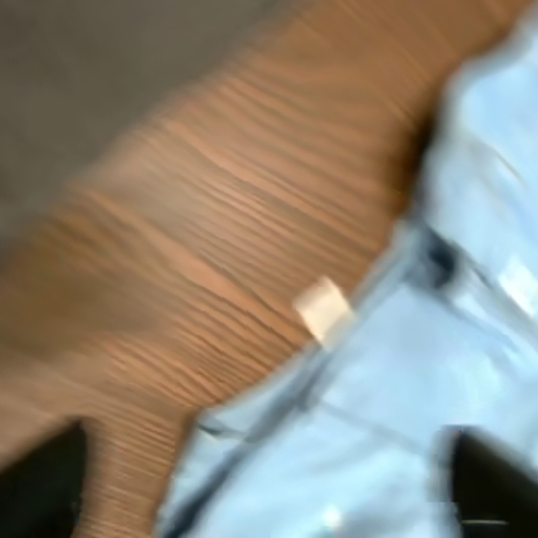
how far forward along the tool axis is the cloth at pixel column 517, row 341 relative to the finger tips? Approx. 216 mm.
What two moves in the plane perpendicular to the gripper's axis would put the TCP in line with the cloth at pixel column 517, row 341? Right 175 mm and down 125 mm.
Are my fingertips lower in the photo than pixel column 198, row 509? No.
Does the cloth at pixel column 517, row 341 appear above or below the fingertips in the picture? Above.
